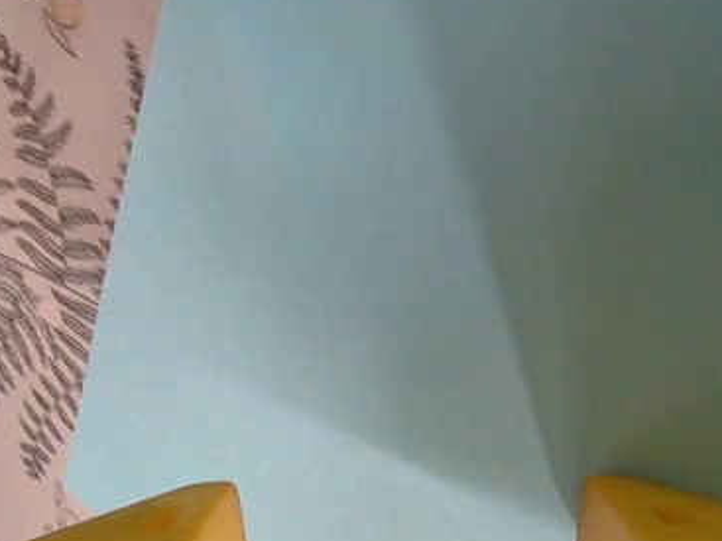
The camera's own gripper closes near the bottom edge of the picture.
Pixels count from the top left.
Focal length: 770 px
Prompt: Estimate the sideways and vertical offset of the sheet at x=553, y=107 from the gripper's line of sight.
Response: Right by 1.5 cm; up by 4.8 cm

Prompt: Looking down the gripper's axis, how far ahead of the tips is the sheet at x=553, y=107?
Response: About 1.2 cm

